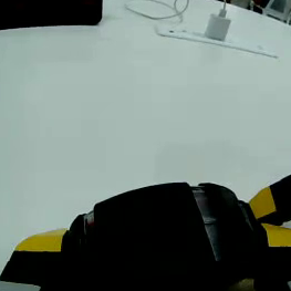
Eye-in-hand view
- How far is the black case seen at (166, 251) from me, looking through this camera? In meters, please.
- Approx. 0.070 meters
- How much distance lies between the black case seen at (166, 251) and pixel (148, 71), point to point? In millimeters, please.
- Approx. 267 millimeters
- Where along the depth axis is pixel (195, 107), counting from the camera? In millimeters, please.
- Approx. 263 millimeters
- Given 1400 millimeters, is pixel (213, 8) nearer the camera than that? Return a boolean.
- True
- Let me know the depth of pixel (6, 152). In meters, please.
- Approx. 0.177 meters
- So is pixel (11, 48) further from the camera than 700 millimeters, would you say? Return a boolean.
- False
